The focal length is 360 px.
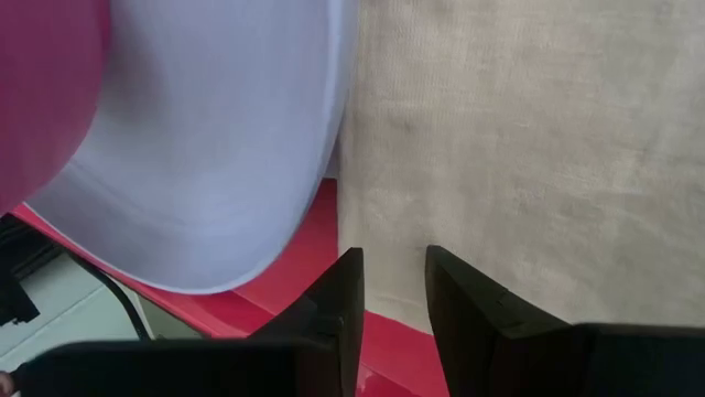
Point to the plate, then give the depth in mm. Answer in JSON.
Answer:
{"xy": [221, 145], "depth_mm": 136}

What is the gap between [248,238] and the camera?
5.43 inches

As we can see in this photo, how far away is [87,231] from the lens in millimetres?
179

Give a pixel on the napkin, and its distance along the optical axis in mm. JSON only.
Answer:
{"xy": [518, 145], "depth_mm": 89}

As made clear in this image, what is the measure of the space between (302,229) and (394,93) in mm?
73

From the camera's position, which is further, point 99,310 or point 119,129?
point 99,310

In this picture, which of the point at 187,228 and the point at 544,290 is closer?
the point at 544,290

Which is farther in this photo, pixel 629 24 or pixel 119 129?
pixel 119 129

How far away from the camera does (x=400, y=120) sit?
10.0 cm

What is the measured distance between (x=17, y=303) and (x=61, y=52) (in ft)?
2.132

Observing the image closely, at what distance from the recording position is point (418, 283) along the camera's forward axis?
0.415 ft

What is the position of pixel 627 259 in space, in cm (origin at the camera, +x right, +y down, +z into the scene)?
(6.8, 1.5, 8.9)

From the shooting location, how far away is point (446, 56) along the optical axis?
0.283 feet

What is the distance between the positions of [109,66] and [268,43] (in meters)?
0.089

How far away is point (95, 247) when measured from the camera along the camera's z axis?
17.6cm

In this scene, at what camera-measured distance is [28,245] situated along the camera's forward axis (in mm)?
2318

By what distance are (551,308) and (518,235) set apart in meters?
0.026

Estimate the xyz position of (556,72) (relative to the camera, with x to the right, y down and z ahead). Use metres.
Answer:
(0.043, -0.028, 0.077)

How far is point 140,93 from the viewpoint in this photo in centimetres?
14.6
